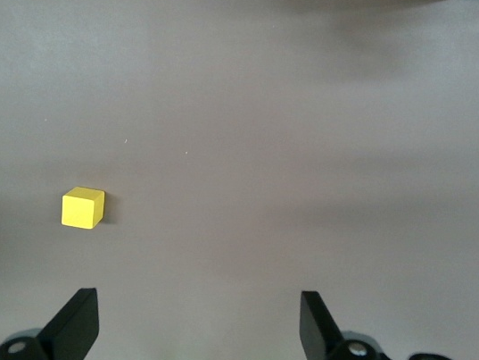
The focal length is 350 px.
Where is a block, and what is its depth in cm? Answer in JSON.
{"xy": [83, 203], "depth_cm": 52.9}
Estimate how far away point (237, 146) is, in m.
0.558
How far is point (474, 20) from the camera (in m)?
0.508
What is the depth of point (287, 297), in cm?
62.8
